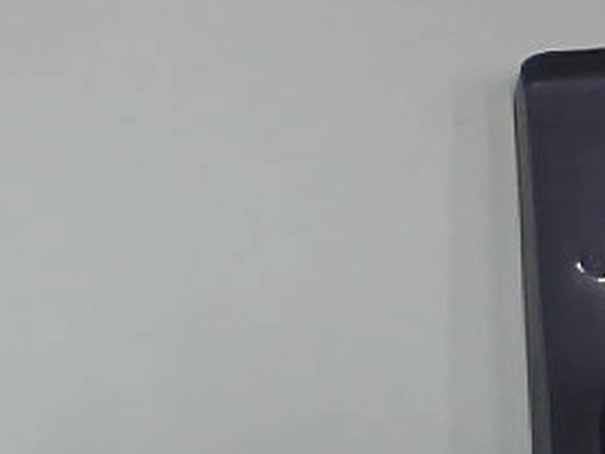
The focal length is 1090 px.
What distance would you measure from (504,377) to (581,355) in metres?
0.031

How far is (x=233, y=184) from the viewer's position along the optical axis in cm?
49.9

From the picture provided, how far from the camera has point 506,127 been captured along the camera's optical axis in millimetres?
544

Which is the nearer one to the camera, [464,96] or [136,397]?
[136,397]

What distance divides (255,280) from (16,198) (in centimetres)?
11.5

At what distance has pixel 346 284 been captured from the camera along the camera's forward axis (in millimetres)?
469

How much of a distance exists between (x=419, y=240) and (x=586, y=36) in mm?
177

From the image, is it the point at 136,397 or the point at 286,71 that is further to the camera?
the point at 286,71

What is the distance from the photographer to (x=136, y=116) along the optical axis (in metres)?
0.521

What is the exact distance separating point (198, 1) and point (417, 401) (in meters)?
0.259

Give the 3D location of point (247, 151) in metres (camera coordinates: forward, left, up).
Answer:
(0.513, 0.026, 0.035)

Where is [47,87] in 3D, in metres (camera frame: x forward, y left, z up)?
(0.527, 0.125, 0.069)

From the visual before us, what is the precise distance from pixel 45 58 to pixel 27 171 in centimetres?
7.8

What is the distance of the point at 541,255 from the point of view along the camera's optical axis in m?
0.481

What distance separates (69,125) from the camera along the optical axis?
512 mm

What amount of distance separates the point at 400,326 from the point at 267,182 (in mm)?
94

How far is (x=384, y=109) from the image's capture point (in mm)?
542

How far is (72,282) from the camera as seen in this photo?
1.483 feet

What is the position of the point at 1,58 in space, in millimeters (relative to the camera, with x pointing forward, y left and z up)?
(537, 151, 85)

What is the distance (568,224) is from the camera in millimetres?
496
